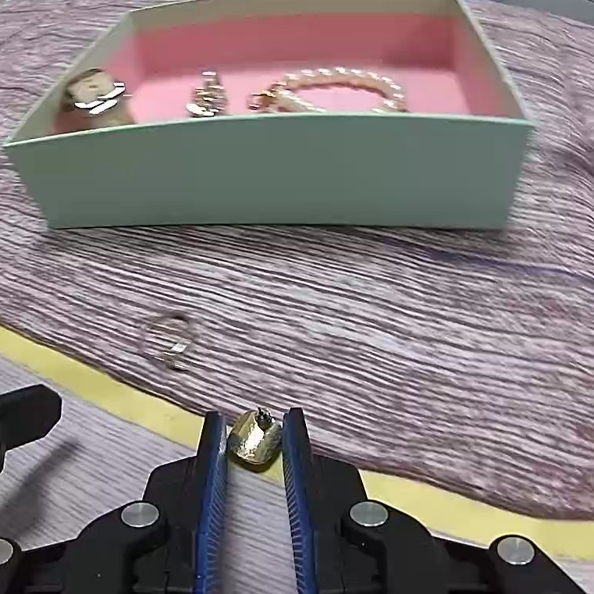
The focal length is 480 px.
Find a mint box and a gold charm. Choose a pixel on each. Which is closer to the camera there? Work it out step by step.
Mint box: pixel (282, 174), depth ~ 16.2 cm
Gold charm: pixel (256, 441), depth ~ 12.6 cm
Comparison: 12.6 < 16.2
Answer: gold charm
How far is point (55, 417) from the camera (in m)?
0.120
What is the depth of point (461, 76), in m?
0.221
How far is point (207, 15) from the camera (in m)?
0.248
